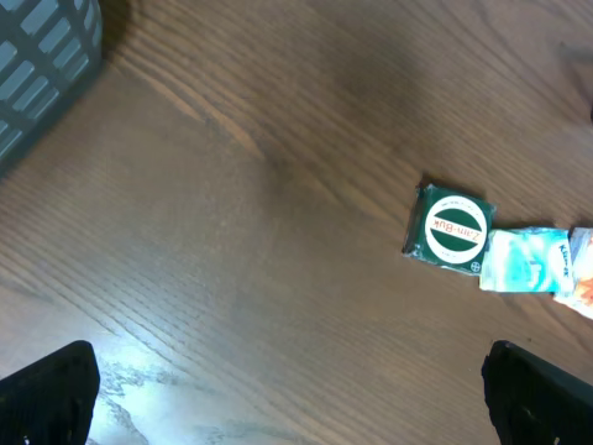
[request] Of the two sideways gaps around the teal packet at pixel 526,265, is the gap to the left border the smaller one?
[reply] no
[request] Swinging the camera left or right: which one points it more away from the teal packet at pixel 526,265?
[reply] left
